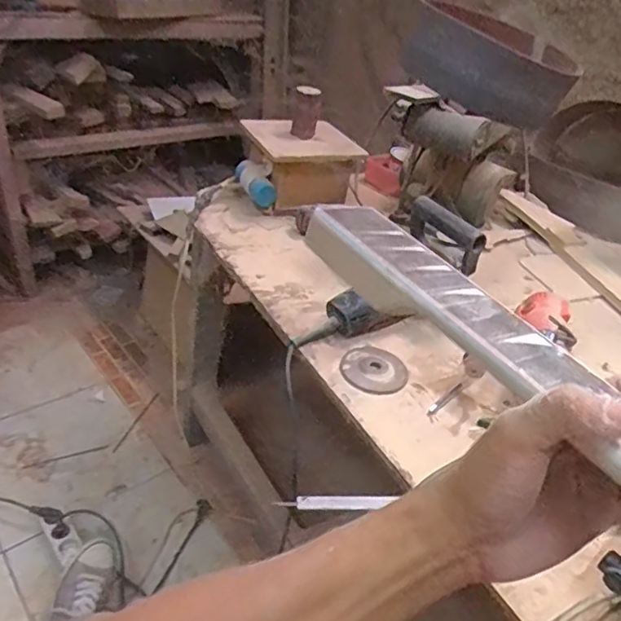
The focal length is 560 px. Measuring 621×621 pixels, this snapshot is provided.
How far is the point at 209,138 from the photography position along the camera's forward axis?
2106 millimetres

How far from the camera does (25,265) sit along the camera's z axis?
6.413 ft

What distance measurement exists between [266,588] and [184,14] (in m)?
1.772

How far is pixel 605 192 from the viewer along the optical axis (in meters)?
1.199

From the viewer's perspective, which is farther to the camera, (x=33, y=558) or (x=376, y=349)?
(x=33, y=558)

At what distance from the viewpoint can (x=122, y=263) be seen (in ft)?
6.573

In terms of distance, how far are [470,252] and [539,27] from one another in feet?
2.890

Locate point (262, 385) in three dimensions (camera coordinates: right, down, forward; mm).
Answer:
(-128, 201, 1497)

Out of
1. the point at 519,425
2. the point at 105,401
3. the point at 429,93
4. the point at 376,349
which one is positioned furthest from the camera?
the point at 105,401

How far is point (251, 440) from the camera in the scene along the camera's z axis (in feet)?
4.736

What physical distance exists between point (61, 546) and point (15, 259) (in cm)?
114.6

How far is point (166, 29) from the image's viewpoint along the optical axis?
1679mm

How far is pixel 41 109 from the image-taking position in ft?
5.219

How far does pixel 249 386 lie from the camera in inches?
58.90

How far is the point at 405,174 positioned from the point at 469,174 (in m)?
0.124

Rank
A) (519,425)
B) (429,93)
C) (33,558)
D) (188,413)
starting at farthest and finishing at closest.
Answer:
1. (188,413)
2. (33,558)
3. (429,93)
4. (519,425)

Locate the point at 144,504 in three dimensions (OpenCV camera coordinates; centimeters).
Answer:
(-39.1, 45.6, 131.1)

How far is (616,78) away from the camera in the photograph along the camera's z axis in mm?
1247

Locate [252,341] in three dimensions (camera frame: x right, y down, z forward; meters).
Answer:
(-0.166, 0.087, 1.583)

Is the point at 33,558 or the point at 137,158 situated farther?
the point at 137,158

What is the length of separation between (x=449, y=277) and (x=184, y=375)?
1082 mm

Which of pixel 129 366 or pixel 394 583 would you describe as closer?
pixel 394 583

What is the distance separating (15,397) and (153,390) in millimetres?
362
